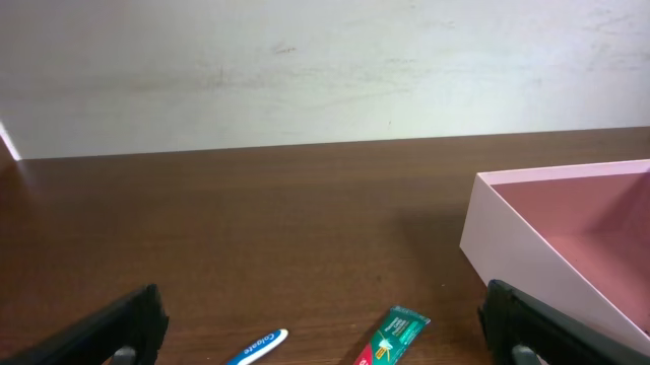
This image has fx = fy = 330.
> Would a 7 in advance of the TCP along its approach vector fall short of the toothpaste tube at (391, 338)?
no
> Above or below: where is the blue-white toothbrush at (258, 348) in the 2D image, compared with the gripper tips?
below
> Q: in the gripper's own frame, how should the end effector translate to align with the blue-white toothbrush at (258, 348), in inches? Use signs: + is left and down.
2.0, 6.1
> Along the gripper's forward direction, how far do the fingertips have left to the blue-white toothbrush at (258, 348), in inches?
4.0
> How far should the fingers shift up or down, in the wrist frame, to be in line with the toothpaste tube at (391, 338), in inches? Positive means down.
5.8
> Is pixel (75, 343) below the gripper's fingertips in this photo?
yes
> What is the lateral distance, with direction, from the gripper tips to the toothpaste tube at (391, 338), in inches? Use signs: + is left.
-2.0
